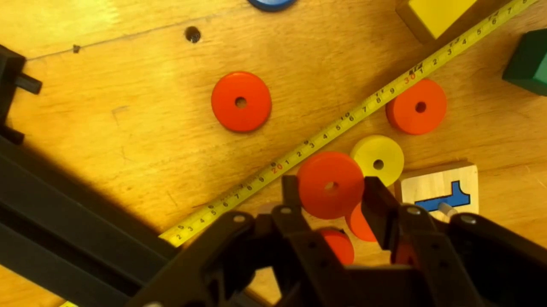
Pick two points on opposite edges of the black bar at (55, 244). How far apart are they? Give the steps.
Actual size ≈ 6.7 cm
Edges: (32, 281), (91, 190)
Size in the image = √((91 − 32)² + (281 − 190)²) = 108 px
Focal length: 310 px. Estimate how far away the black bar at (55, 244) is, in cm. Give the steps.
Depth = focal length × actual size / size in the image = 310 × 6.7 / 108 = 19.2 cm
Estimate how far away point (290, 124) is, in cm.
20.6
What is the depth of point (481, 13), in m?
0.196
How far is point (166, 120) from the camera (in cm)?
20.0
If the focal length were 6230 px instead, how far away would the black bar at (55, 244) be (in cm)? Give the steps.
Depth = focal length × actual size / size in the image = 6230 × 6.7 / 108 = 386.5 cm
